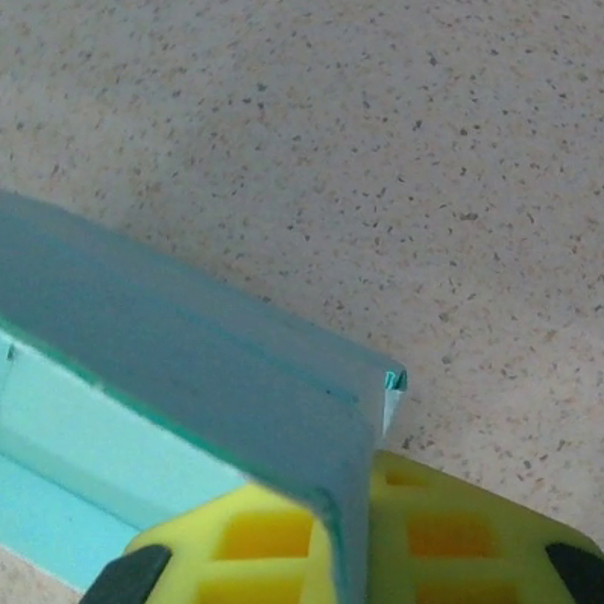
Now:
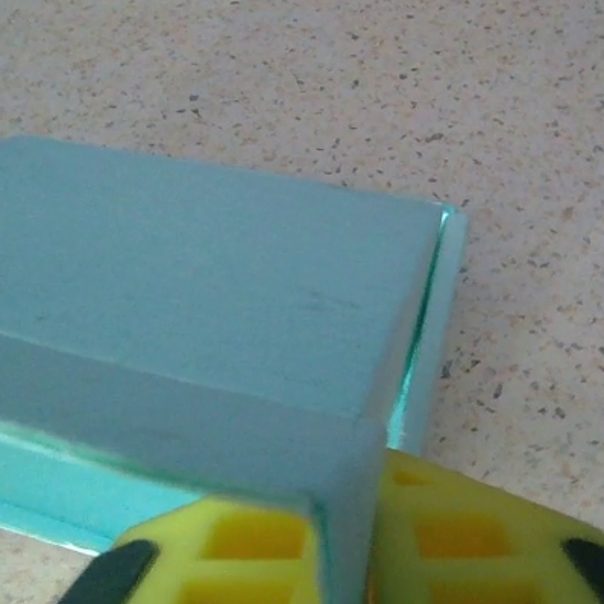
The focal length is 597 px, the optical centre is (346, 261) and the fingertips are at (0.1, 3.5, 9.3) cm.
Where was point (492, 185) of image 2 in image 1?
[500, 286]
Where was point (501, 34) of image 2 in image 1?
[572, 109]
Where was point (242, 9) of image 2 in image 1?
out of view
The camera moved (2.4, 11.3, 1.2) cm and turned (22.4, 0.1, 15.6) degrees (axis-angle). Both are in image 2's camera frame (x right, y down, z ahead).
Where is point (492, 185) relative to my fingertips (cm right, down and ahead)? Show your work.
Same point in image 1: (500, 286)
Lens distortion: small
Corrected for the turn = (500, 286) rotated by (-22.4, -0.1, -15.6) degrees = (547, 485)
Shift in y = 485 - 185 = 300 px
Pixels from centre = 485 - 261 = 224 px
Depth = (focal length · move down - pixels from centre · move ahead) / shift = (597 · 11.3 - 224 · 1.2) / 300 = (6746.1 - 268.8) / 300 = 6477.3 / 300 = 21.6 cm
Right of the camera = (x - centre x) · depth / focal length = (492 - 346) · 21.6 / 597 = 5.3 cm
Down from the camera = (y - centre y) · depth / focal length = (185 - 261) · 21.6 / 597 = -2.7 cm
Offset = (right, down, depth) - fingertips = (5.3, -2.7, 21.6) - (0.1, 3.5, 9.3) = (5.2, -6.2, 12.3) cm
If I closed now, would that point be between the fingertips? no
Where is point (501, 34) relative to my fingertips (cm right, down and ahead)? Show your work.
Same point in image 1: (572, 109)
Lens distortion: small
Corrected for the turn = (572, 109) rotated by (-22.4, -0.1, -15.6) degrees = (546, 290)
Shift in y = 290 - 34 = 256 px
Pixels from centre = 290 - 261 = 29 px
Depth = (focal length · move down - pixels from centre · move ahead) / shift = (597 · 11.3 - 29 · 1.2) / 256 = (6746.1 - 34.8) / 256 = 6711.3 / 256 = 26.2 cm
Right of the camera ≈ 6.9 cm
Down from the camera ≈ -10.1 cm
Offset = (right, down, depth) - fingertips = (6.9, -10.1, 26.2) - (0.1, 3.5, 9.3) = (6.8, -13.6, 16.9) cm
If I closed now, would that point be between the fingertips? no
